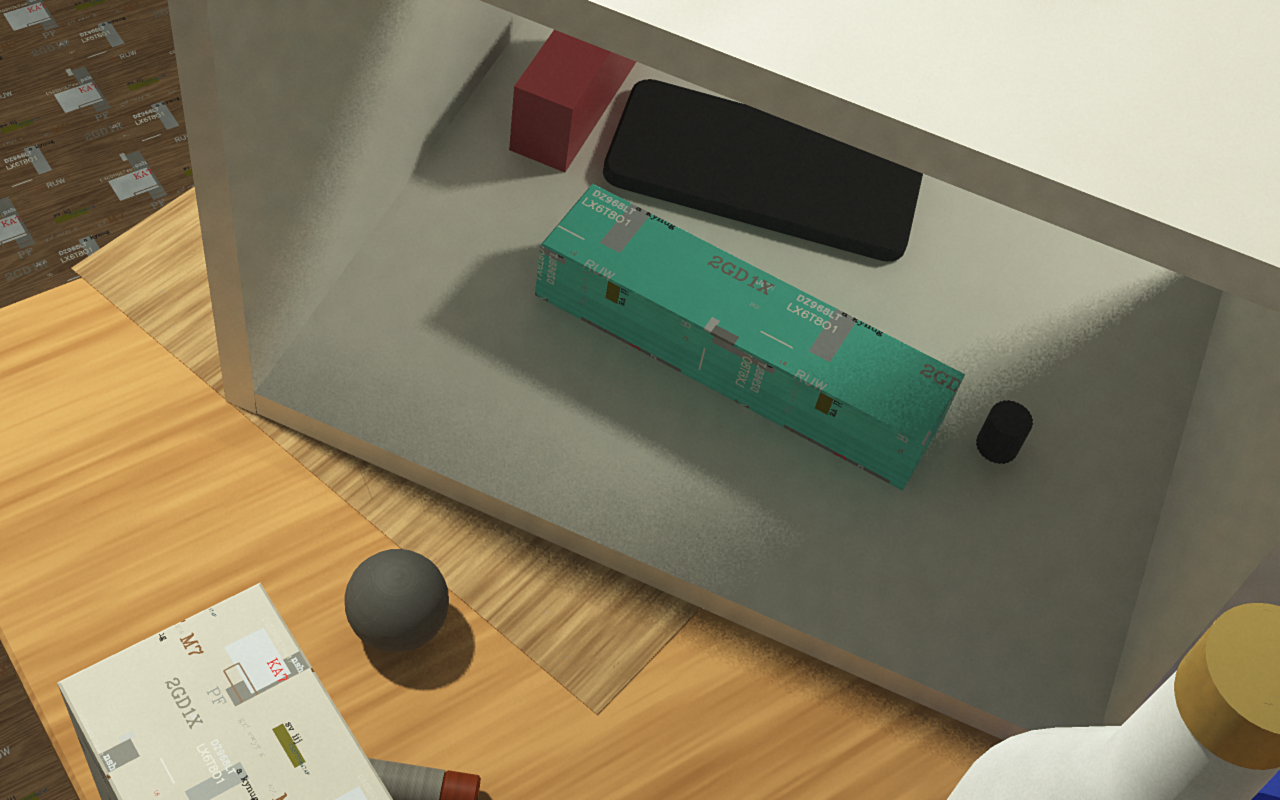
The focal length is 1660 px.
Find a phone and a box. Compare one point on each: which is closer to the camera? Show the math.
Phone: pixel (760, 171), depth ≈ 78.6 cm
Box: pixel (747, 335), depth ≈ 69.3 cm
Compare the depths: 69.3 < 78.6
Closer to the camera: box
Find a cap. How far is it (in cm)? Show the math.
Location: (1004, 431)
Opposite edges: (990, 461), (1019, 403)
Apparent span = √((1019 - 990)² + (461 - 403)²) = 65 px
Actual span ≈ 2.8 cm
Distance = focal length × actual span / apparent span = 1660 × 2.8 / 65 = 71.5 cm
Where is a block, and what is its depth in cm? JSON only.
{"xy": [563, 98], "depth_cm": 75.2}
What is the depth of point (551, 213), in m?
0.767
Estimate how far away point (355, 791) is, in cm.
41.4
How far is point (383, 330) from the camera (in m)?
0.716
